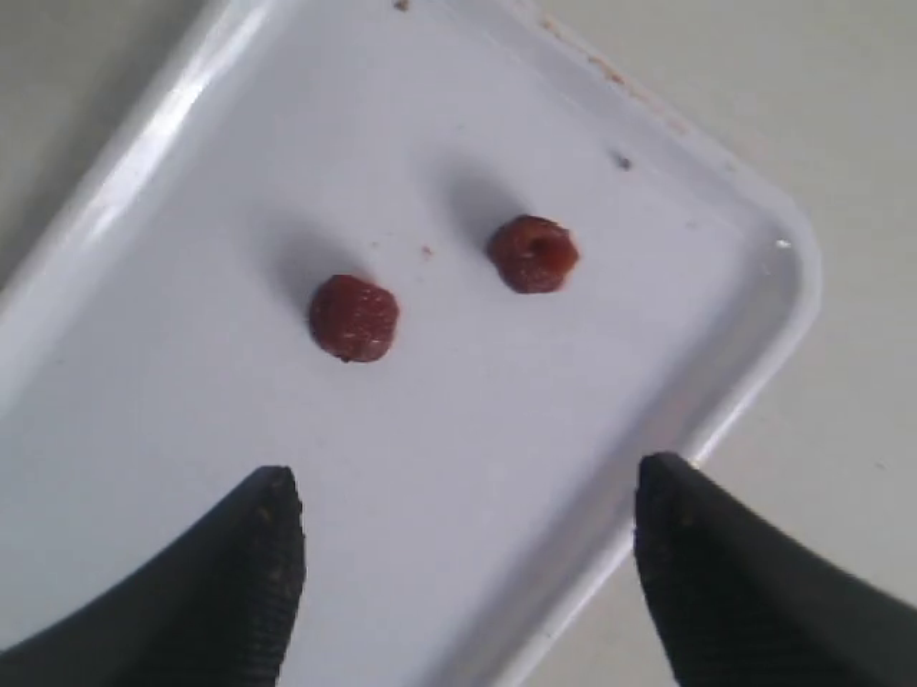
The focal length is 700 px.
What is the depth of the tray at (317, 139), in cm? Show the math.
Actual size ≈ 20.3 cm
Edges: (82, 185), (602, 579)
Apparent size = √((602 − 82)² + (579 − 185)²) = 652 px
Depth = focal length × actual size ÷ apparent size = 700 × 20.3 ÷ 652 = 21.8 cm
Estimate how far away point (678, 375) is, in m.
0.22
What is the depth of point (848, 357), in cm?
21.8
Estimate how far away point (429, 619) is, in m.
0.23
